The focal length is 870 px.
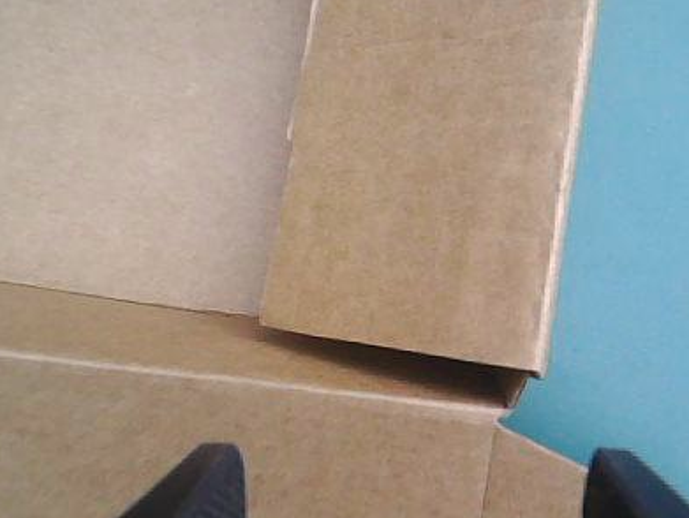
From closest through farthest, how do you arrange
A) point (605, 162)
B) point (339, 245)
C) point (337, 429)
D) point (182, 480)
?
1. point (182, 480)
2. point (337, 429)
3. point (339, 245)
4. point (605, 162)

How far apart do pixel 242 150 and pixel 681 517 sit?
0.25 metres

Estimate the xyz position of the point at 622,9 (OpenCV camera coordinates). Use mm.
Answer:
(104, -93, 323)

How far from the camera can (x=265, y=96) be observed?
330mm

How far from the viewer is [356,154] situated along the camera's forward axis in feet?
0.85

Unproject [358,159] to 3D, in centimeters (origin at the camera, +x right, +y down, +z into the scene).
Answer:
(0.4, -2.9, 25.8)

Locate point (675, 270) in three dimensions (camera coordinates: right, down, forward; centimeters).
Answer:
(11.8, 0.4, 30.3)

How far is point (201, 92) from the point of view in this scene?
33.2cm

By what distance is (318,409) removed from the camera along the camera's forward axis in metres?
0.20

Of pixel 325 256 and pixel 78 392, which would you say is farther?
pixel 325 256

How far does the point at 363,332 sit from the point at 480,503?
0.06 meters

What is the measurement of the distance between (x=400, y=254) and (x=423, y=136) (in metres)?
0.03

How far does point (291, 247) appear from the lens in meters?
0.27

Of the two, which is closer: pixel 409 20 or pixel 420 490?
pixel 420 490

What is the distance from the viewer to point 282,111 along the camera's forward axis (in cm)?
32.8

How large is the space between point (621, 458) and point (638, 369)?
0.641 ft

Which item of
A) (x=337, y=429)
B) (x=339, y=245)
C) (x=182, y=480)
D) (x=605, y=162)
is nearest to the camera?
(x=182, y=480)

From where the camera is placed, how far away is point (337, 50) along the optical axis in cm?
27.8

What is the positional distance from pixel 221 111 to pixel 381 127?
0.10 meters

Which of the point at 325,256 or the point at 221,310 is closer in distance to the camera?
the point at 325,256

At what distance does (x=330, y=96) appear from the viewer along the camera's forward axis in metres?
0.27

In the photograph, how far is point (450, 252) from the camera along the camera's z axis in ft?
0.73
